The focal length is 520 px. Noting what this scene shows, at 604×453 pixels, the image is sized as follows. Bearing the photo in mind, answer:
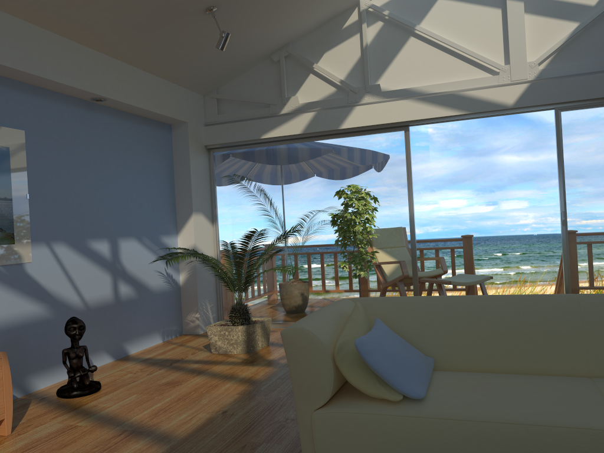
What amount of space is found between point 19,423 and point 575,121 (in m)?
4.77

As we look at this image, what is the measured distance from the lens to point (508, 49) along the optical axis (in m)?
4.74

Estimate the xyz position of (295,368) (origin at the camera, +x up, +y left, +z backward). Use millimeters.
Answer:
(-581, 28, -2135)

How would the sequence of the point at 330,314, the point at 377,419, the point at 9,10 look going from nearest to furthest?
the point at 377,419
the point at 330,314
the point at 9,10

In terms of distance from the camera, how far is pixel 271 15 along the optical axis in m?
4.74

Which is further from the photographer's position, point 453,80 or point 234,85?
point 234,85

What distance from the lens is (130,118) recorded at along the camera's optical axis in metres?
4.85

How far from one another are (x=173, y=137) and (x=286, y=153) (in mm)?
1203

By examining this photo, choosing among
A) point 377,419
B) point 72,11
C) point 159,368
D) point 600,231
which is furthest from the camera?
point 600,231

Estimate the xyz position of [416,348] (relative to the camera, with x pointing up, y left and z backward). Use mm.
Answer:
(-596, -562, -2561)

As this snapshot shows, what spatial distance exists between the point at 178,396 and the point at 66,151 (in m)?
2.10

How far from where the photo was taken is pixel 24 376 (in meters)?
3.62

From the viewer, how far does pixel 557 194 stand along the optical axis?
34.5 ft

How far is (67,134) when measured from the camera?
4.11 m

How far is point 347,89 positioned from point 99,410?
3.65 metres

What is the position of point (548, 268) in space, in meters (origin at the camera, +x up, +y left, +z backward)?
(-0.84, -5.01, -10.61)

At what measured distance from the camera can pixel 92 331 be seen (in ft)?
14.0

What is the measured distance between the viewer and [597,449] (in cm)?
173

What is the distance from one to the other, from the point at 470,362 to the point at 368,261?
216 cm

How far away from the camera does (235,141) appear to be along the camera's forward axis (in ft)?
18.3

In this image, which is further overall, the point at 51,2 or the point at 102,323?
the point at 102,323

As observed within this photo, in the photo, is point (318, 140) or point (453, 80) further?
point (318, 140)

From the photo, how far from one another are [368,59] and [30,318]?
3.76 m
